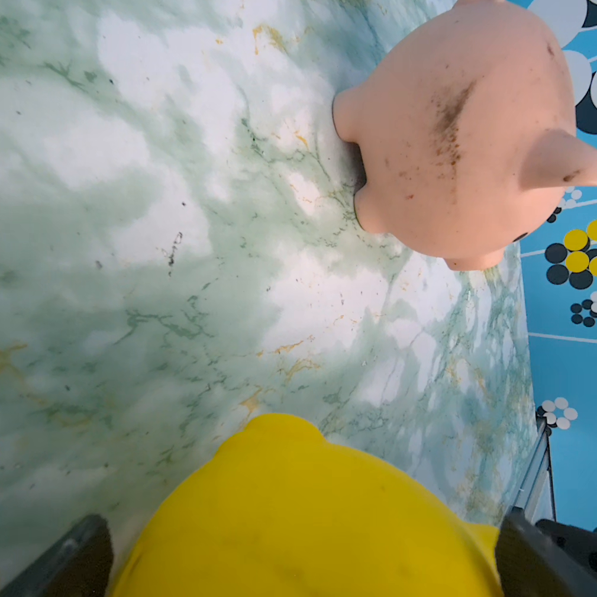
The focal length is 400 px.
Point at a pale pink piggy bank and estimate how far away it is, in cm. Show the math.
Location: (458, 119)
Edges: (395, 47), (533, 230)
Size in the image = sqrt((533 - 395)^2 + (230 - 47)^2) = 229 px
Real size: about 10.1 cm
Distance from the camera = focal length * real size / size in the image = 400 * 10.1 / 229 = 17.6 cm
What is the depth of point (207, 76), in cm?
14.2
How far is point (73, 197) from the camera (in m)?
0.107
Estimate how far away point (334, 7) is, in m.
0.205
